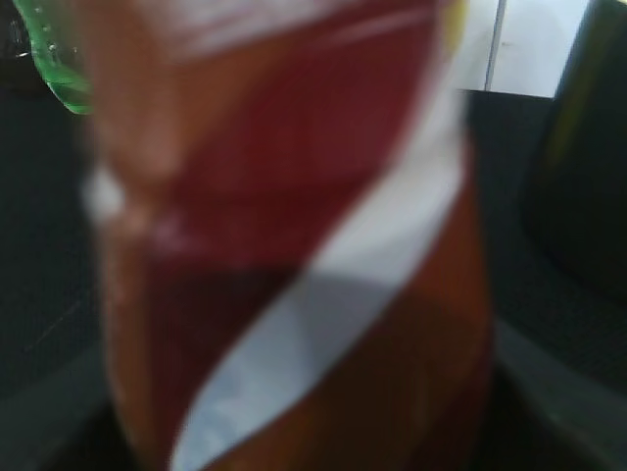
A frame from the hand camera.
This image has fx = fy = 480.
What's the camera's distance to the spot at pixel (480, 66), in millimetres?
That's 290 millimetres.
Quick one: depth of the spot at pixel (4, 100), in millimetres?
It's 357 millimetres away.
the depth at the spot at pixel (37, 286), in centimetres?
22.6 centimetres from the camera.
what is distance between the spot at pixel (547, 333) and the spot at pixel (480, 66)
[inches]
Somewhere around 6.8 inches.
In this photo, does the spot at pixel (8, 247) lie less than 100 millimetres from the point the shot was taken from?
no
